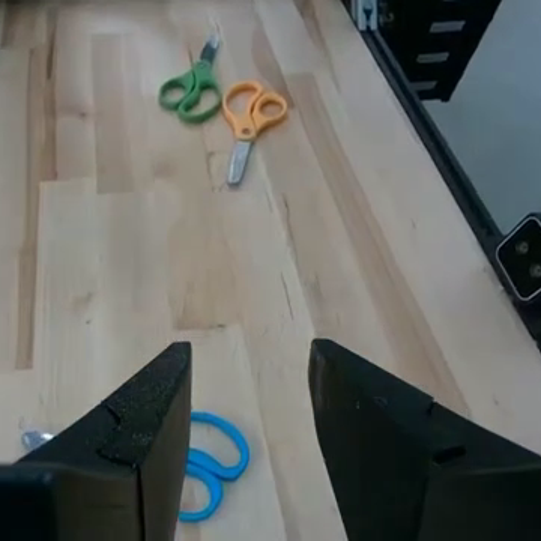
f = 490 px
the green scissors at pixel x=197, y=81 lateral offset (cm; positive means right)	-2
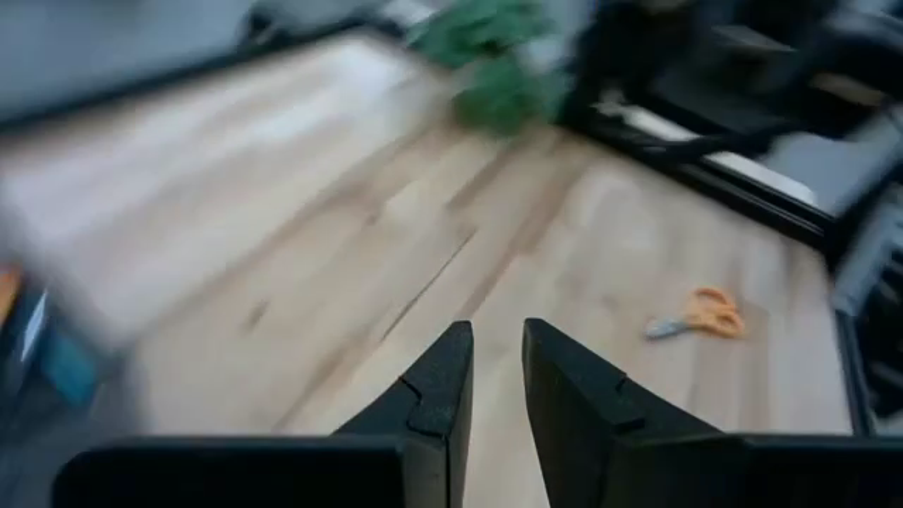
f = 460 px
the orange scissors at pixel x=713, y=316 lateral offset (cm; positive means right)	23
